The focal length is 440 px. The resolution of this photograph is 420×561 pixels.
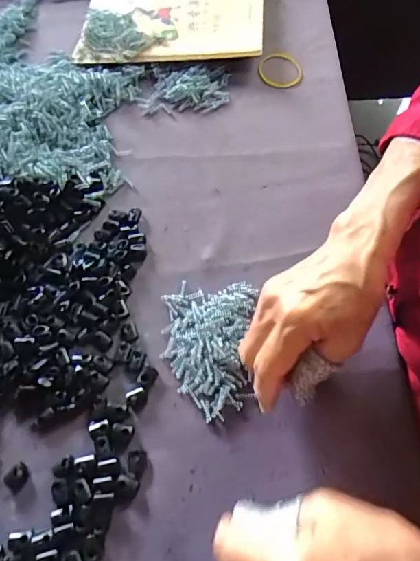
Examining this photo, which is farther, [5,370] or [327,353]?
[5,370]

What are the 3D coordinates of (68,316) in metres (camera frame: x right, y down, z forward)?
(-0.112, 0.027, 0.364)

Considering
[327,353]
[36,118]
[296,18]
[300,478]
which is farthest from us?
[296,18]

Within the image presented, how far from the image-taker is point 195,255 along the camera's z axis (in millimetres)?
380

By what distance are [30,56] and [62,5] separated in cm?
9.2

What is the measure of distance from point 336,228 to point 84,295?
8.20 inches

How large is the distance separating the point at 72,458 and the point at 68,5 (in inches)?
19.95

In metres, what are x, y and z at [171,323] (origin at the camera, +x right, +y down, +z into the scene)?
(-0.030, 0.033, 0.357)

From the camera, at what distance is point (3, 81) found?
442mm

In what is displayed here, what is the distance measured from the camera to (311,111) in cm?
42.5

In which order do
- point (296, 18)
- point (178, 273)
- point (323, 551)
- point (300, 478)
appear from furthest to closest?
1. point (296, 18)
2. point (178, 273)
3. point (300, 478)
4. point (323, 551)

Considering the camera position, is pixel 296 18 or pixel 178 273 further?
pixel 296 18

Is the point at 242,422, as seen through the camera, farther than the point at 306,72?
No

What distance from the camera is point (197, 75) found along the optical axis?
17.49 inches

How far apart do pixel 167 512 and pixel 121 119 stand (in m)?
0.350

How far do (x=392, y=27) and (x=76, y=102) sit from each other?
1.585ft

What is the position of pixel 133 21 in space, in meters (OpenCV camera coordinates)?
(-0.088, -0.296, 0.475)

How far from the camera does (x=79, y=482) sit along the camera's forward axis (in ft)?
1.053

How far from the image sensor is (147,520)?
0.312 meters

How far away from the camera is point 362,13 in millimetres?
569

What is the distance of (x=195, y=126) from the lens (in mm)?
434

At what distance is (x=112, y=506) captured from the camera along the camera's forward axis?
31.4 centimetres

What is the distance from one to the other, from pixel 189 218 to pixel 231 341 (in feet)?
0.397
